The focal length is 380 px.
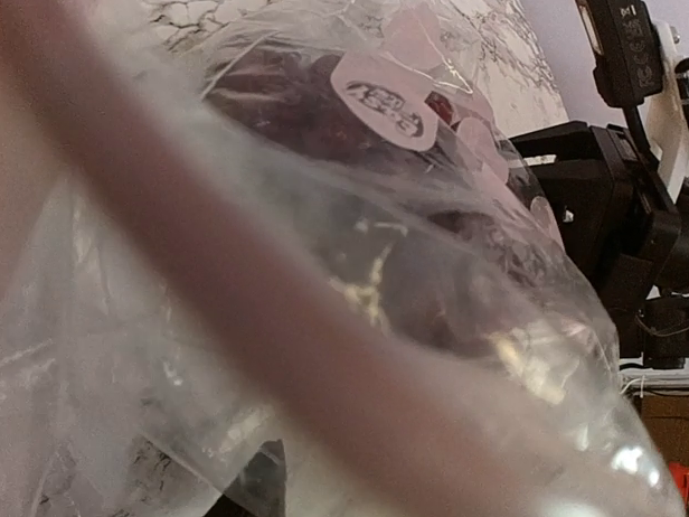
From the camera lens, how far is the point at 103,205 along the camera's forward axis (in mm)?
99

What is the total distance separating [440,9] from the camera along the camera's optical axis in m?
0.256

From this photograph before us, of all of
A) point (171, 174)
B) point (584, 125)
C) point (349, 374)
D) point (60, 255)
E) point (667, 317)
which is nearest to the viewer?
point (60, 255)

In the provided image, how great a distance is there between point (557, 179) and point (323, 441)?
13.4 centimetres

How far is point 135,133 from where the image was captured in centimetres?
10.7

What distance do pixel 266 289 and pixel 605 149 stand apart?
15.3 centimetres

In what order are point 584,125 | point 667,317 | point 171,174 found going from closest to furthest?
point 171,174, point 584,125, point 667,317

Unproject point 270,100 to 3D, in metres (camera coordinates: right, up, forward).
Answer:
(-0.028, 0.060, 0.133)

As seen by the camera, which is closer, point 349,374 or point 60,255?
point 60,255

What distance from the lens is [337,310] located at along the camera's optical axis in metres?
0.135

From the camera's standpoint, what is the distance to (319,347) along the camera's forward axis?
5.17 inches

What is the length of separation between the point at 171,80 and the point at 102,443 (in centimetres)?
12.3

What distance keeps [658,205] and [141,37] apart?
202mm

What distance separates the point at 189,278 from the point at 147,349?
0.027m

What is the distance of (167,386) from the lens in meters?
0.105

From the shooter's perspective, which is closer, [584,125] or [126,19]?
[126,19]

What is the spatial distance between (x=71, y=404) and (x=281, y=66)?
0.142 metres

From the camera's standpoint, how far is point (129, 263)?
0.103 metres

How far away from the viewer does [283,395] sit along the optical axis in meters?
0.126

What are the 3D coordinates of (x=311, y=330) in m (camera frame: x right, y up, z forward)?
(-0.012, -0.025, 0.131)

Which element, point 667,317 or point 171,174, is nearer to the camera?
point 171,174

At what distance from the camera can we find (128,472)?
0.091m

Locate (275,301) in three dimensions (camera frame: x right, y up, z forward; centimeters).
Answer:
(-2.4, -1.5, 12.7)
